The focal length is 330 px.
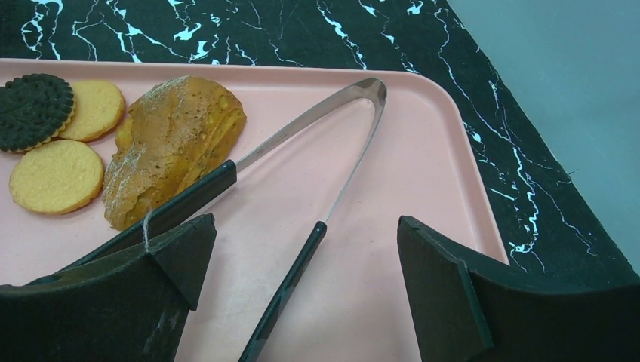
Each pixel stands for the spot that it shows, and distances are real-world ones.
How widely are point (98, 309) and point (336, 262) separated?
12.3 cm

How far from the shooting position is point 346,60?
244mm

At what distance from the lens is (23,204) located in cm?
15.8

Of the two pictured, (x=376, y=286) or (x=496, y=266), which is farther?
(x=376, y=286)

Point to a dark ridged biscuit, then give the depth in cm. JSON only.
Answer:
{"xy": [33, 109], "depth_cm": 17.4}

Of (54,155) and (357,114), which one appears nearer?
(54,155)

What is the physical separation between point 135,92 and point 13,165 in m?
0.07

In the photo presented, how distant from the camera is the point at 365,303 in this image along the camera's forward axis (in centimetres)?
17.1

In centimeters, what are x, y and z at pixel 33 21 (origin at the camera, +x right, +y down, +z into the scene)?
(-19.1, -10.8, 21.6)

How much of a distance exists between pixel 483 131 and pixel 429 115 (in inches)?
1.67

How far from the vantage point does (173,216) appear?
155 millimetres

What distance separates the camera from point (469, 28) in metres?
0.29

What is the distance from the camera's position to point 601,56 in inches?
8.71

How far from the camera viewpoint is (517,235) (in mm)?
204

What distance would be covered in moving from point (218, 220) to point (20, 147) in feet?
0.35

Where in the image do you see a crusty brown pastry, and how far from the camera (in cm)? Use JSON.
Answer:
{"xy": [174, 143], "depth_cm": 16.9}

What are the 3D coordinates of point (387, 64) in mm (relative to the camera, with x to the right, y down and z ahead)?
(51, -92, 249)

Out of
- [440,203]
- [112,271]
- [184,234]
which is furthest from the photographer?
[440,203]

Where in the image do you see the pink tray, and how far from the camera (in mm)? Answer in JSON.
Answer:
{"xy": [423, 188], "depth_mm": 206}

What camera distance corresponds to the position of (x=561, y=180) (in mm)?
228
